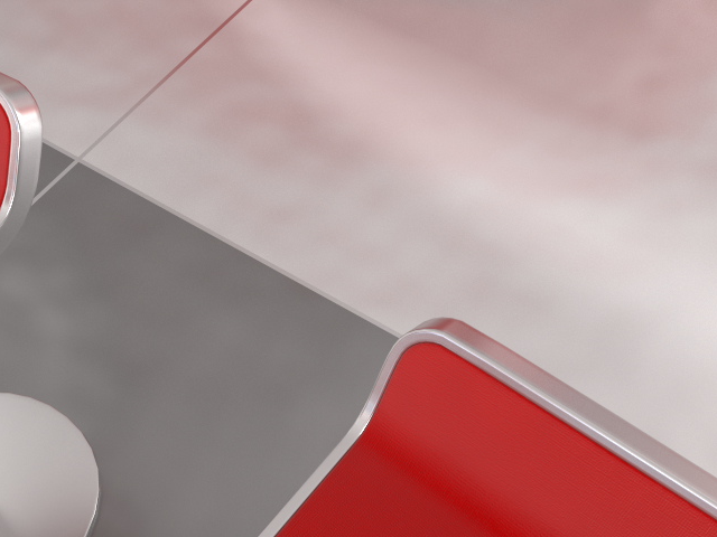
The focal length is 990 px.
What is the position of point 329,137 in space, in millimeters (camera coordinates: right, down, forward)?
(-63, -288, 2185)

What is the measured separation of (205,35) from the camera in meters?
2.37

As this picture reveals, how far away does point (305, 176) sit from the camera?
212 cm

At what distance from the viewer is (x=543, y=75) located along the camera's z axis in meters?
2.32

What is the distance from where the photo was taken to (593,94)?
7.49ft

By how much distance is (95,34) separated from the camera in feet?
7.75

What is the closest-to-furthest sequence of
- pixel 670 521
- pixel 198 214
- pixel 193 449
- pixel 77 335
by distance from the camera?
pixel 670 521, pixel 193 449, pixel 77 335, pixel 198 214

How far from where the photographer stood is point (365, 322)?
6.24ft

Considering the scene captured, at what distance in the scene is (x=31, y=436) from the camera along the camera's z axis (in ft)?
5.66

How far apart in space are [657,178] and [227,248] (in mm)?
919

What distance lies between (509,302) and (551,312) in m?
0.08

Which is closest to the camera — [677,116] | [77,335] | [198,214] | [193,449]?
[193,449]

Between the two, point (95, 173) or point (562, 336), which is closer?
point (562, 336)

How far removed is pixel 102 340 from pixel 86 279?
0.15 m

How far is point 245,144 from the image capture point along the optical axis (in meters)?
2.16

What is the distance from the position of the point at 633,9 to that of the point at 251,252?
1160mm

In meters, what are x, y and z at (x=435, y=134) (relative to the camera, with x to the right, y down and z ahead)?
(0.17, -0.29, 2.20)

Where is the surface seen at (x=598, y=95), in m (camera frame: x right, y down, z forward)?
(0.54, -0.39, 2.28)

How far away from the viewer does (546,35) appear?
240 centimetres

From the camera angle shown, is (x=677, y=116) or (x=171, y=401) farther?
(x=677, y=116)

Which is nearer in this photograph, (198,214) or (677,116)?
(198,214)

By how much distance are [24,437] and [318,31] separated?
3.92 ft

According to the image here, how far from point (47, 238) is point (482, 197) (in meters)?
0.90
